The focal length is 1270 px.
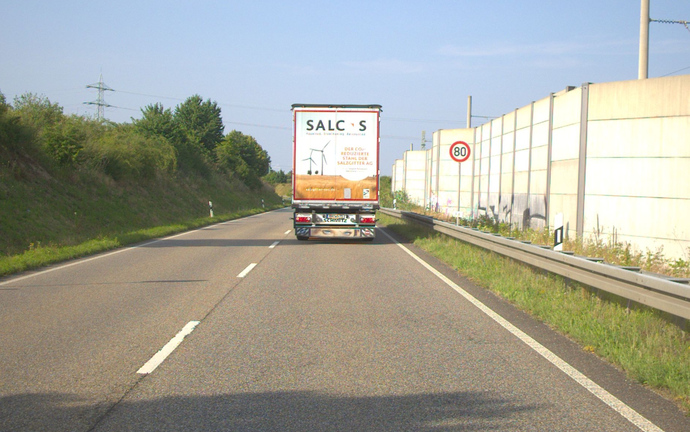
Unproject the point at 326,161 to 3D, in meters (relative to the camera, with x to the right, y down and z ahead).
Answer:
(-0.51, -1.52, 36.06)

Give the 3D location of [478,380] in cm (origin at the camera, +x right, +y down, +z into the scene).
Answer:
(109, 133, 1036)

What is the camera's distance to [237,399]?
9.47m

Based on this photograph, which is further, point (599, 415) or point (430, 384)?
point (430, 384)

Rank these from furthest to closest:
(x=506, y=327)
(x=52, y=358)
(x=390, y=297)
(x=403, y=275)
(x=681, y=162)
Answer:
1. (x=681, y=162)
2. (x=403, y=275)
3. (x=390, y=297)
4. (x=506, y=327)
5. (x=52, y=358)

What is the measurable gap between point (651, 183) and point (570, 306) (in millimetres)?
17525

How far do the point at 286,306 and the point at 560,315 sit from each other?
398 cm

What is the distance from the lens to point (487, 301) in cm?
1789

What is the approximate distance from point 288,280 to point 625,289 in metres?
8.90

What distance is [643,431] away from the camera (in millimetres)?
8245

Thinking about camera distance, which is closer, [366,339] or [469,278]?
[366,339]

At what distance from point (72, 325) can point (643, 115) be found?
2195 centimetres

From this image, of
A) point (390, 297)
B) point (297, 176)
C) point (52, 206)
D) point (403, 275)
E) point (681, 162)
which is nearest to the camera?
point (390, 297)

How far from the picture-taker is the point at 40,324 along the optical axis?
14315mm

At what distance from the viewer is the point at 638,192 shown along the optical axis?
108 ft

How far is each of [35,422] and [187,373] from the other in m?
2.49

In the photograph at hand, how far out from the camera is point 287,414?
8811 mm

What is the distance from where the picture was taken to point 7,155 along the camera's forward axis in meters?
45.7

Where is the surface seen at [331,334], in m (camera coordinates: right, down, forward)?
(-0.15, 1.26, 13.59)

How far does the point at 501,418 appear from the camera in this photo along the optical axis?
28.6 ft

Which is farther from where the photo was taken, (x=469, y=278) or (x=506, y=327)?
(x=469, y=278)

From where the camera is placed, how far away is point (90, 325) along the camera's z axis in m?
14.2

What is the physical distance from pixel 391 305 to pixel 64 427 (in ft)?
30.8
